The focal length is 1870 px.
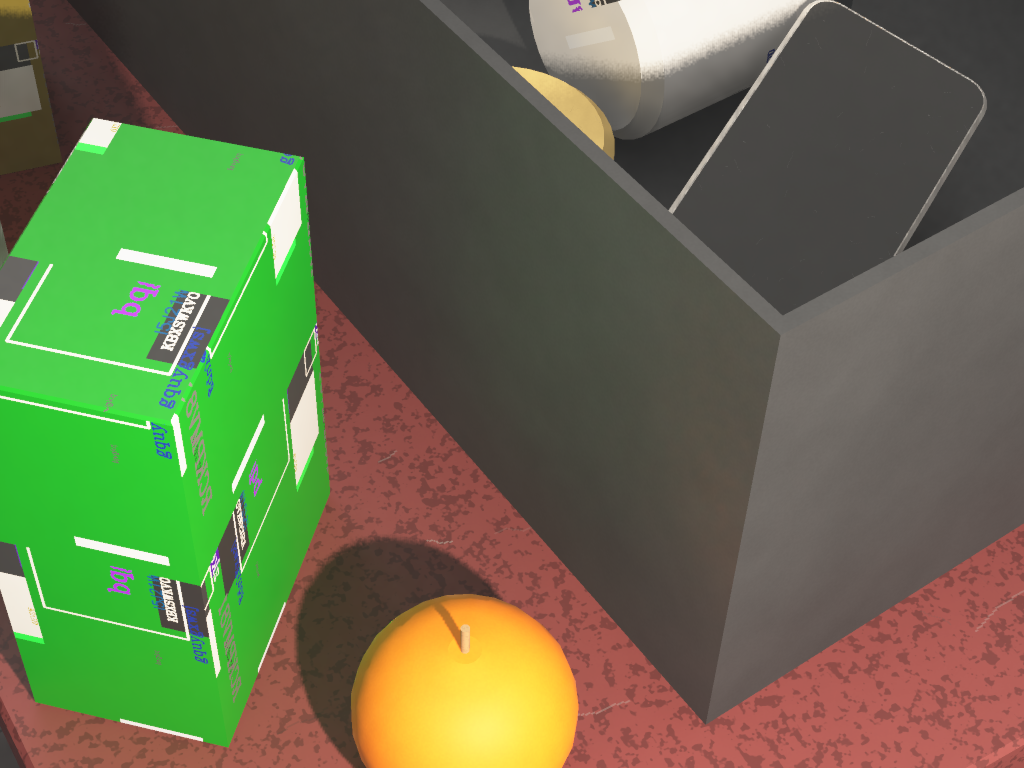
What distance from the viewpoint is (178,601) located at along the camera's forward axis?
19.48 inches

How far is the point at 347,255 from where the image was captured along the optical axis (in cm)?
63.8

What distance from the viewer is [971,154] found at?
726 millimetres

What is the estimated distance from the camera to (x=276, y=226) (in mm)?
490

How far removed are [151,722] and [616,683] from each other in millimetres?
139

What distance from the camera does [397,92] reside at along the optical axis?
1.797 ft

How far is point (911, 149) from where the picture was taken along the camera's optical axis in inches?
26.48

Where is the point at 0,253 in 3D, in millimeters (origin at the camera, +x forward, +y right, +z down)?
(583, -160, -41)

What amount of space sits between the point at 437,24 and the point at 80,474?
0.155 metres

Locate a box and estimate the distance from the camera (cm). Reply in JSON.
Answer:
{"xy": [158, 426], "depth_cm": 44.0}

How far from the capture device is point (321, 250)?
0.657 m

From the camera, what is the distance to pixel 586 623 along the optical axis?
1.904 ft

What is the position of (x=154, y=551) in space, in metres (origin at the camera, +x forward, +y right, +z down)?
(0.480, -0.092, 0.043)

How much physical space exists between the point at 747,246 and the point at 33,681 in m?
0.279

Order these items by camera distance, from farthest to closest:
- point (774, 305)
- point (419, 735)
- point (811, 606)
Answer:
point (774, 305) → point (811, 606) → point (419, 735)

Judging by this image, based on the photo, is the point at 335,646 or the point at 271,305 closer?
the point at 271,305

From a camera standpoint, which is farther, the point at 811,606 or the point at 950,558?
the point at 950,558

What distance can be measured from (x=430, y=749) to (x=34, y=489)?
0.123 metres
